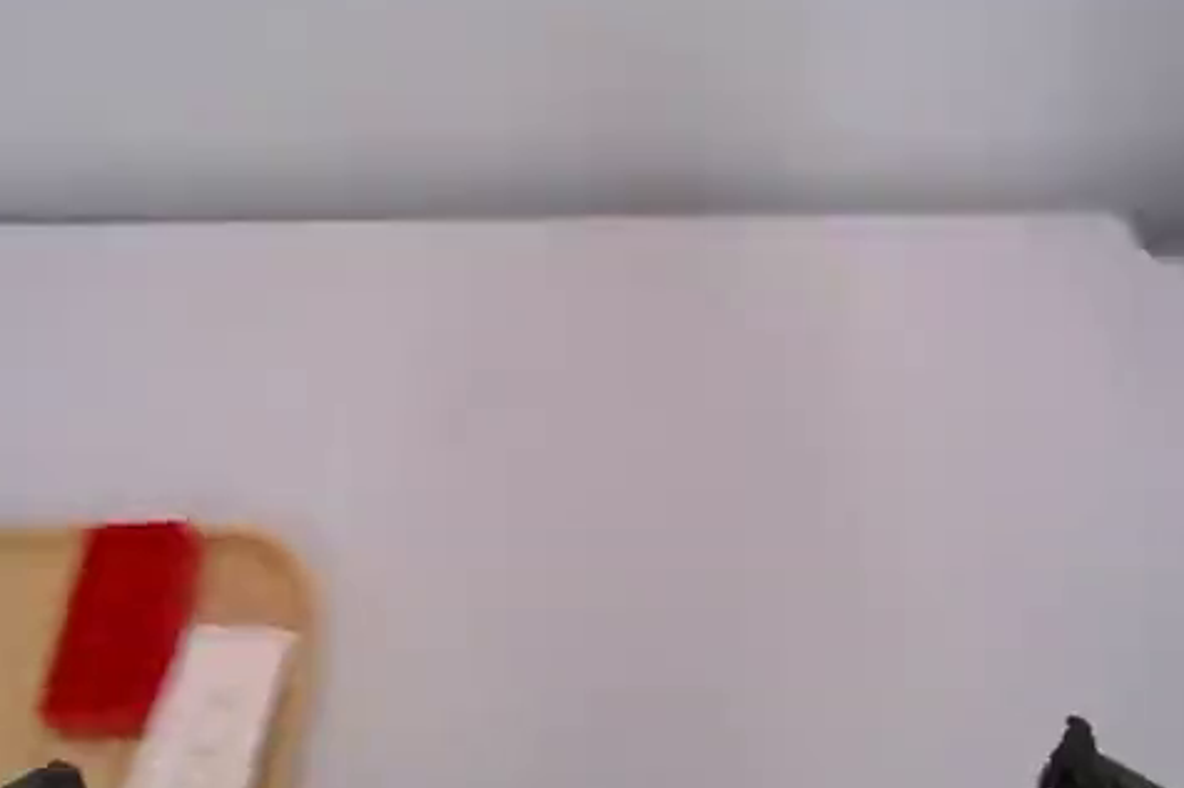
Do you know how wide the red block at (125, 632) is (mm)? Around 35 millimetres, I'd say.
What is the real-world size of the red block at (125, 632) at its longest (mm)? Approximately 68 millimetres.
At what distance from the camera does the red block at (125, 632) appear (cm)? The depth is 29.0 centimetres.
